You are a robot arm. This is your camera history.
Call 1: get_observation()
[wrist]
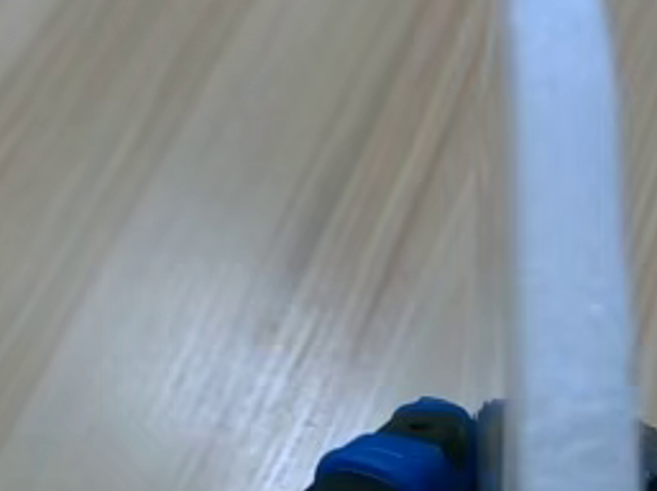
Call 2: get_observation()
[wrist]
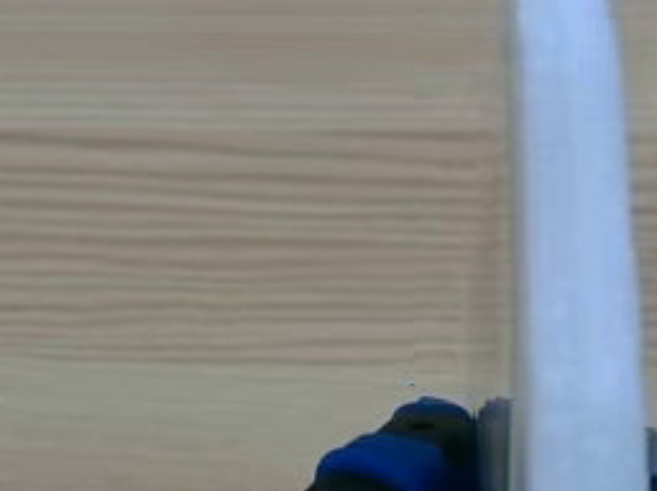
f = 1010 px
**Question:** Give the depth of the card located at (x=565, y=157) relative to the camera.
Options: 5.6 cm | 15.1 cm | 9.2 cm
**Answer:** 9.2 cm

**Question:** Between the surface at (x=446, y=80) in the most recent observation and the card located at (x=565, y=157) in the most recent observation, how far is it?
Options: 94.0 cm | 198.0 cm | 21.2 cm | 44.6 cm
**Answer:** 21.2 cm

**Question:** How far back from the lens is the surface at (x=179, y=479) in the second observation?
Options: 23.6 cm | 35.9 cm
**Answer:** 23.6 cm

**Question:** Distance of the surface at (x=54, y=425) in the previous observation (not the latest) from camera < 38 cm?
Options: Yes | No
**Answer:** Yes

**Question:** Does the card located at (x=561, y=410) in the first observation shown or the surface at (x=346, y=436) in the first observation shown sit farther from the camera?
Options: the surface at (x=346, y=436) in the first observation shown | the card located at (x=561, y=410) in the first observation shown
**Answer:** the surface at (x=346, y=436) in the first observation shown

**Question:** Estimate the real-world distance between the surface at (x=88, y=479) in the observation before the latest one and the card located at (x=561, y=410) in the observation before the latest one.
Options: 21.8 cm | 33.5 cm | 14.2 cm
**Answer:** 21.8 cm

